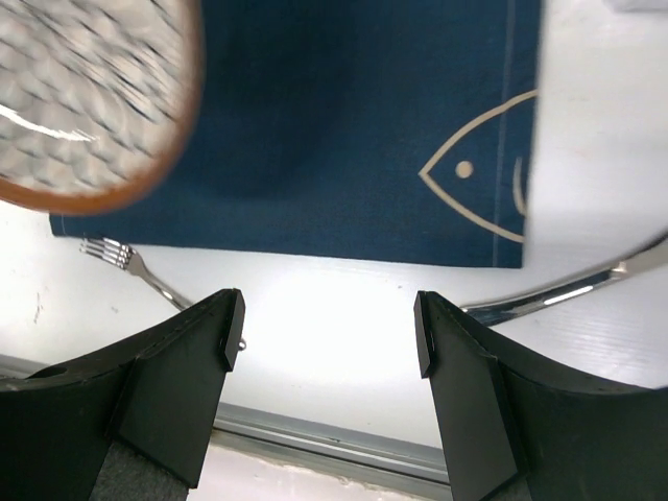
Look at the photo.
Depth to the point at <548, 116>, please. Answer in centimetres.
Roughly 26.4 cm.
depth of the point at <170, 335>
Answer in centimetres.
9.9 cm.
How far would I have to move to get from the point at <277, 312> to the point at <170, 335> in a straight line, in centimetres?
Roughly 26.7 cm.
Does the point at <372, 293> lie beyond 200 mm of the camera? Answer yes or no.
yes
